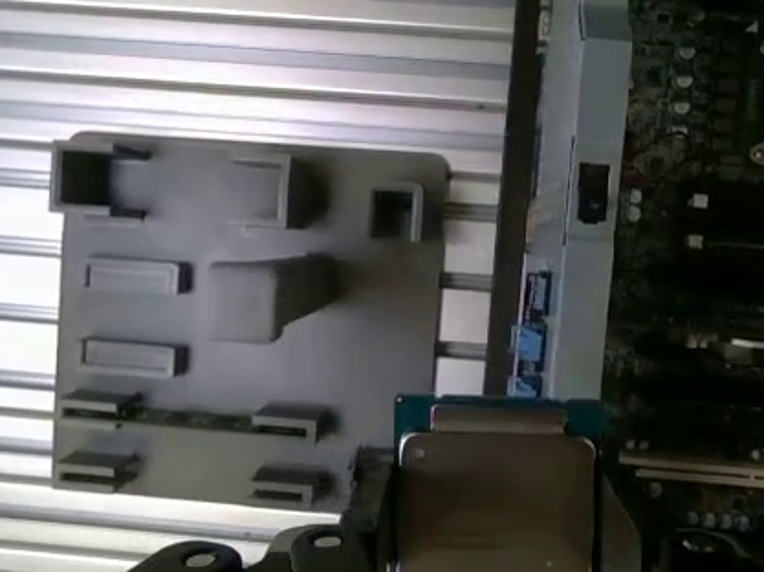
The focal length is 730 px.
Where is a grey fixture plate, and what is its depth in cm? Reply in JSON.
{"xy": [246, 325], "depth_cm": 27.2}
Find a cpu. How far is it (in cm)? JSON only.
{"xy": [497, 514], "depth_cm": 15.7}
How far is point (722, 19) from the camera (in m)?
0.38
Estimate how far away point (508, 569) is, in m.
0.16
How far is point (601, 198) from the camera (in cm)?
23.7
